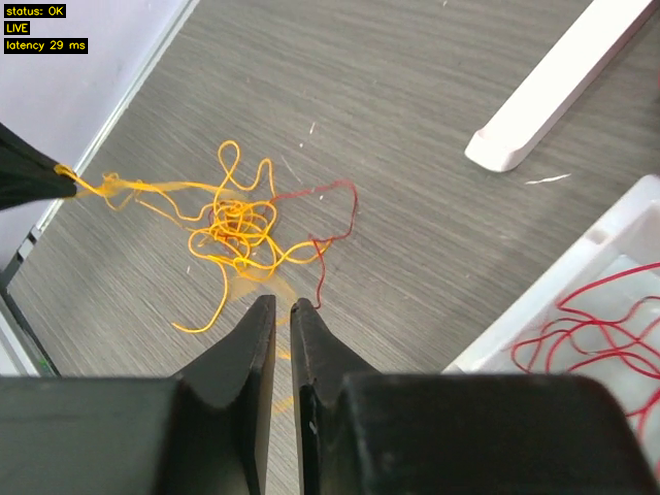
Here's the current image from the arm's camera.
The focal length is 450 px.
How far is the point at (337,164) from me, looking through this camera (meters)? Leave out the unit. 0.366
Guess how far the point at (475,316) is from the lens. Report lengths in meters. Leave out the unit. 0.293
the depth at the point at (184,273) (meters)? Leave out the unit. 0.396
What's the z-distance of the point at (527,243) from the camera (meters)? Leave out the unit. 0.294
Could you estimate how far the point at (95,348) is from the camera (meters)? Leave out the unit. 0.412
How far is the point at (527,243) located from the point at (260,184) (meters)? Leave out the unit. 0.217
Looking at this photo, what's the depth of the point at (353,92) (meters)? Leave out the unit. 0.381
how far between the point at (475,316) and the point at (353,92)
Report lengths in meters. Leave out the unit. 0.209
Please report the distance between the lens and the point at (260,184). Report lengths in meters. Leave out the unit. 0.391
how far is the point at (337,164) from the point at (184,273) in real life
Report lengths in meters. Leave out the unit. 0.169
